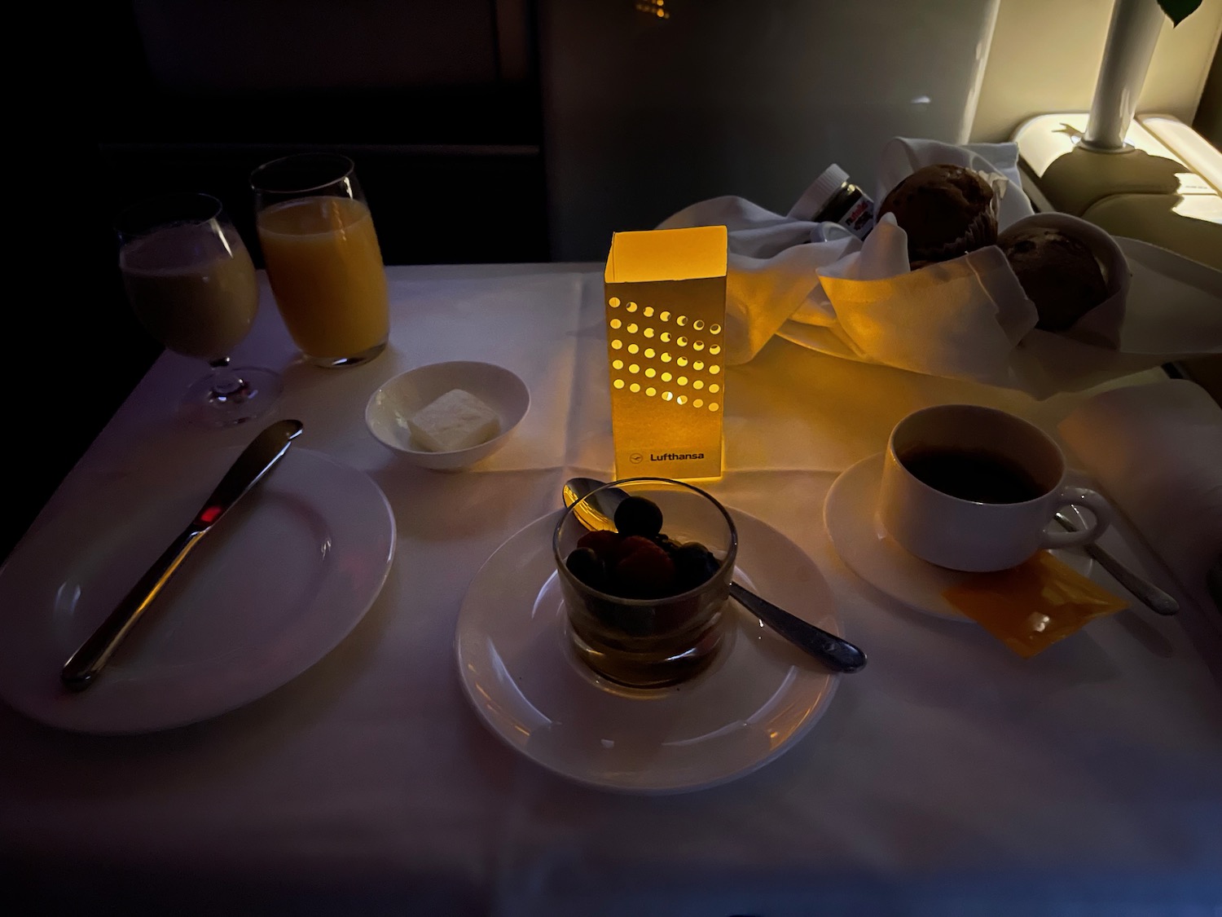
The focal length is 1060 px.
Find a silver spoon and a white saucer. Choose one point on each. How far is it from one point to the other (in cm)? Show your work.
Silver spoon: pixel (749, 601), depth ≈ 41.8 cm
White saucer: pixel (623, 719), depth ≈ 38.4 cm
Offset across the image ≈ 6.3 cm
Depth offset = 41.8 − 38.4 = 3.4 cm
Total distance = √(offset across the image² + depth offset²) = √(6.3² + 3.4²) = 7.2 cm
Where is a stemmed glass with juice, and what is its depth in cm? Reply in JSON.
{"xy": [195, 298], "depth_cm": 56.5}
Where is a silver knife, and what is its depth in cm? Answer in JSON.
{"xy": [178, 553], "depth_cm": 45.2}
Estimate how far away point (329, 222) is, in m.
0.590
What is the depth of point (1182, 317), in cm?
53.4
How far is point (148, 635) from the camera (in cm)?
42.5
